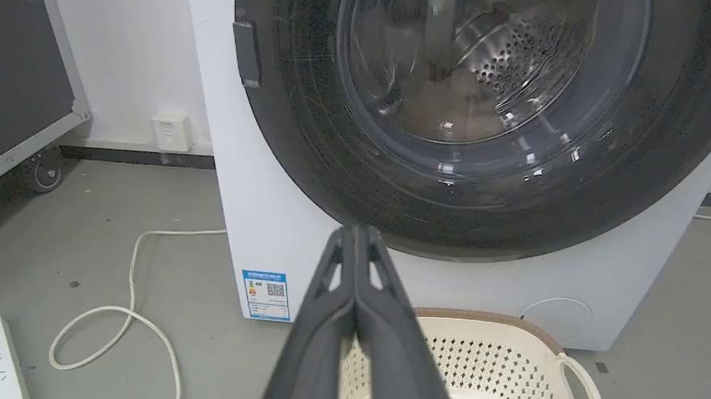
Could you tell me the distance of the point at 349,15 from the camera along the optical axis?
428mm

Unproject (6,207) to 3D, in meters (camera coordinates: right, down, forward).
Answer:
(-0.904, 0.020, 1.011)

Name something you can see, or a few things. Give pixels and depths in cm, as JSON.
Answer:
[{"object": "perforated drum", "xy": [518, 60], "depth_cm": 45.1}]

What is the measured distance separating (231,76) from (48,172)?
92.7 cm

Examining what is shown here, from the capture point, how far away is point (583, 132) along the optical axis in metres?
0.448

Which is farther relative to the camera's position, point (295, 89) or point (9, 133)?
point (9, 133)

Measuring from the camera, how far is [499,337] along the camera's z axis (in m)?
0.546

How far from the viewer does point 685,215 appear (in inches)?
19.04

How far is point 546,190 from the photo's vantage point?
1.482ft

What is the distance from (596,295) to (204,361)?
617mm

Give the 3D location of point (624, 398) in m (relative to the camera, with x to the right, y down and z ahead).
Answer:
(0.424, 0.315, 0.600)

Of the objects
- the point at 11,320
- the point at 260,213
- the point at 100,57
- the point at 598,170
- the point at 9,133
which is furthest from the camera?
the point at 100,57

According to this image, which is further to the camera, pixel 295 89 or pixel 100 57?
pixel 100 57

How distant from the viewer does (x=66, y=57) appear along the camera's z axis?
1.025m

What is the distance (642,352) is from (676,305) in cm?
17.2

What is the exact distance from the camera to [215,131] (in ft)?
1.605

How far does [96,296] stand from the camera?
29.84 inches

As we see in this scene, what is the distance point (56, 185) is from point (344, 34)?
1.055 m
